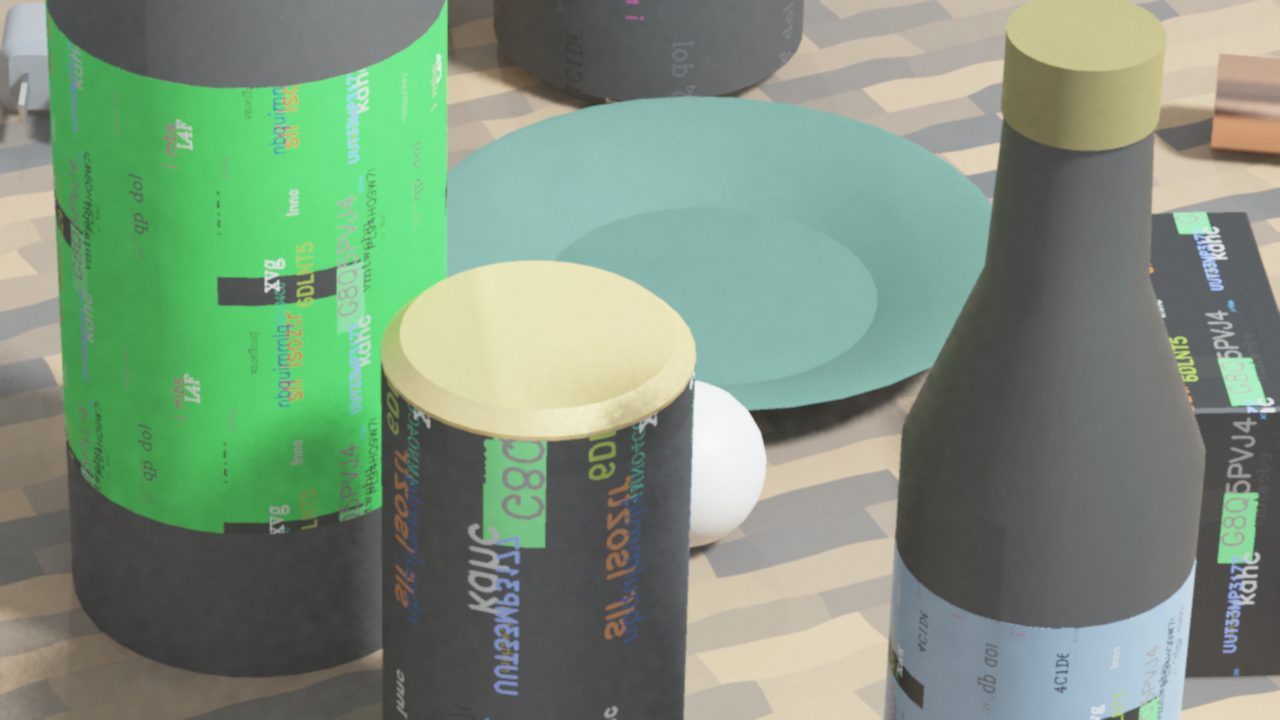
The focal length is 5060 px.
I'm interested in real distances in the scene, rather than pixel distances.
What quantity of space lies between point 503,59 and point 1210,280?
0.294 meters

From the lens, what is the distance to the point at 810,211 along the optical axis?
4.351 ft

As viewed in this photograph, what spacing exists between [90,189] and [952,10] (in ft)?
1.290

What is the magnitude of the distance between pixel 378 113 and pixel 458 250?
200 mm

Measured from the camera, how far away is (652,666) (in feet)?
3.536

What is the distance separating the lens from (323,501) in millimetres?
1136

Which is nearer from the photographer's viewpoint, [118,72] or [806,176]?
[118,72]

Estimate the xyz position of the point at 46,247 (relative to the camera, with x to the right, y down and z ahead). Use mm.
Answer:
(-154, -29, 1314)

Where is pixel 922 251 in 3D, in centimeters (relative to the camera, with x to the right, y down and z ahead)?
(7.3, -2.8, 130.2)

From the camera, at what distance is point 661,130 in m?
1.343

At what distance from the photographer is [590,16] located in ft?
4.470

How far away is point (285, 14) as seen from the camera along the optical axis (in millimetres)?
1066

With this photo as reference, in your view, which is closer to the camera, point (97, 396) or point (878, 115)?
point (97, 396)

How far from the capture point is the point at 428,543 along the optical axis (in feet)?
3.465

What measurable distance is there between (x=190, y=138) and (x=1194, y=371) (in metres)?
0.234

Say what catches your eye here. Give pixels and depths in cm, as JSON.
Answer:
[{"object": "plate", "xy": [742, 233], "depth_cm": 132.0}]

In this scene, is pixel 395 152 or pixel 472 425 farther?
pixel 395 152

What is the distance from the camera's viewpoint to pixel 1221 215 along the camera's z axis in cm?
119.7
